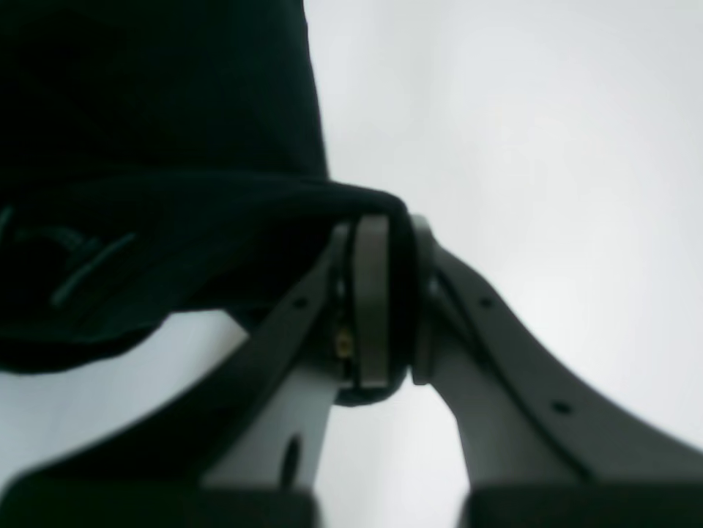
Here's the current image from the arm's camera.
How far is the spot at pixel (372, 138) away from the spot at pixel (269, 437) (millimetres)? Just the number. 197
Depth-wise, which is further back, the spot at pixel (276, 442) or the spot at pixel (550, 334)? spot at pixel (550, 334)
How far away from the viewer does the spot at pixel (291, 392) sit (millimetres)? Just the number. 70
